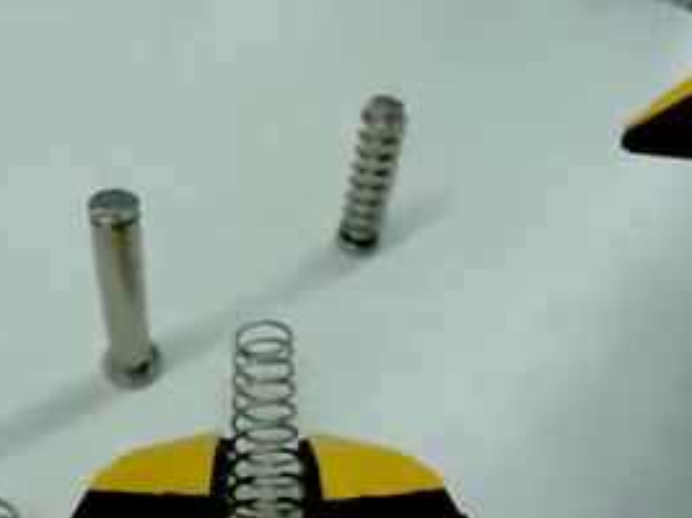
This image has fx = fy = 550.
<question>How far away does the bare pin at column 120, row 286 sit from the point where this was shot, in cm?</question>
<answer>about 12.1 cm</answer>
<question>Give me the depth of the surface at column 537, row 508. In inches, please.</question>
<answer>about 5.3 in</answer>
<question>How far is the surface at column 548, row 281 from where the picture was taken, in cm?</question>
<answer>about 21.0 cm</answer>
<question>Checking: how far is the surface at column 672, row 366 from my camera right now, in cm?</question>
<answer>about 18.2 cm</answer>
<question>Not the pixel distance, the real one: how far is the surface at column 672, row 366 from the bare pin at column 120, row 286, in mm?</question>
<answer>about 192 mm</answer>
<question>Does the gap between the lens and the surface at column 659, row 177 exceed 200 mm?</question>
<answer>yes</answer>
